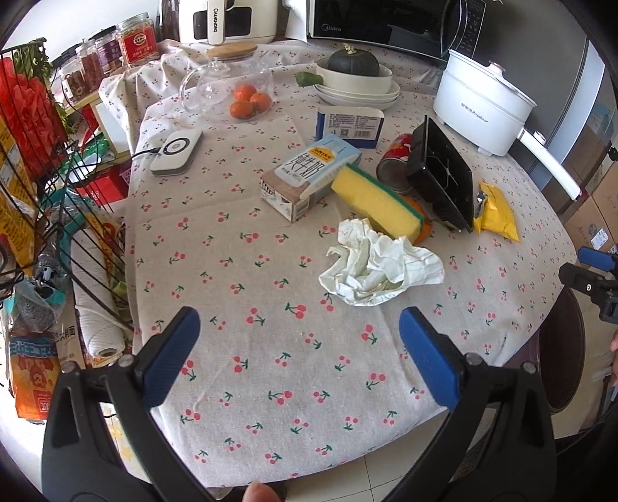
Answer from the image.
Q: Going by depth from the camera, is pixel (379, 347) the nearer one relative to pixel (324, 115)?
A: yep
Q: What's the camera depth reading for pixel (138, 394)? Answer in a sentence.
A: The camera sees pixel (138, 394) at a depth of 4.8 cm.
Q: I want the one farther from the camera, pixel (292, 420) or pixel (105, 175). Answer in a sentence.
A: Between pixel (105, 175) and pixel (292, 420), the one that lies farther from the camera is pixel (105, 175).
